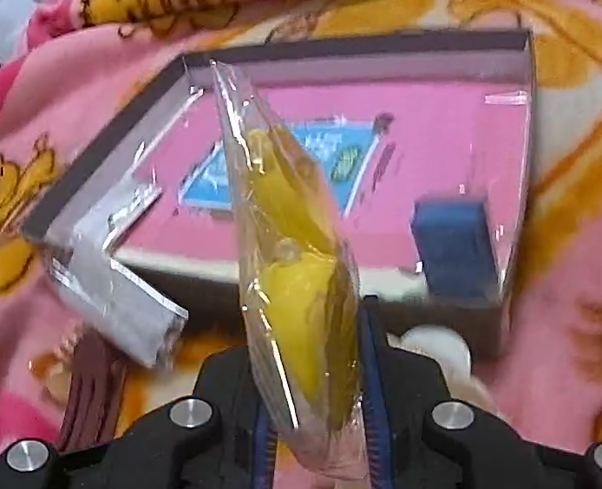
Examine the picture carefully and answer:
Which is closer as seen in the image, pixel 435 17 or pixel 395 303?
pixel 395 303

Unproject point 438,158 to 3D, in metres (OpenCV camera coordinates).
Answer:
(0.083, -0.051, 0.310)

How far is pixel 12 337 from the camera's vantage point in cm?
31.5

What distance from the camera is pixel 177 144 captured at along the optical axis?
41.3 cm

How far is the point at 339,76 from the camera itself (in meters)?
0.404

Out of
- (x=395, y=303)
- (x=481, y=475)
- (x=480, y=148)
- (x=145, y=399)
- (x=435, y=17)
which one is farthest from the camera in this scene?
(x=435, y=17)

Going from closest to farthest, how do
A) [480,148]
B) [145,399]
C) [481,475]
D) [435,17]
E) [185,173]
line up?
1. [481,475]
2. [145,399]
3. [480,148]
4. [185,173]
5. [435,17]

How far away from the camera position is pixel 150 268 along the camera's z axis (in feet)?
0.866

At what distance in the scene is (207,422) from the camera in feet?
0.251

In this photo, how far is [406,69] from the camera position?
376 mm

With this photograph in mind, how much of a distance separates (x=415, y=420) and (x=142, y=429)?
42mm

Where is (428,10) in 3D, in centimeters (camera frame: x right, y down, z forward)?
(11.9, -21.7, 45.3)

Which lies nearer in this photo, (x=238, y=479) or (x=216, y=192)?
(x=238, y=479)

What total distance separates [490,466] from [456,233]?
6.16 inches

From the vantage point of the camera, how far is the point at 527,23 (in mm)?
382

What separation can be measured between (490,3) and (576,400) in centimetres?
37.4

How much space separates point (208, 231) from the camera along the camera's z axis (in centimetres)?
32.7

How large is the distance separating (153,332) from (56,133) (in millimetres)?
346

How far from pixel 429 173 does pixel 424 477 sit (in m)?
0.251

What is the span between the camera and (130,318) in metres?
0.261

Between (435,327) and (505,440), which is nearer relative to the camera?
(505,440)

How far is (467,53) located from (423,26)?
0.103 metres

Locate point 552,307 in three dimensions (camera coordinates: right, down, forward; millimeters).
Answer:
(116, 32, 226)
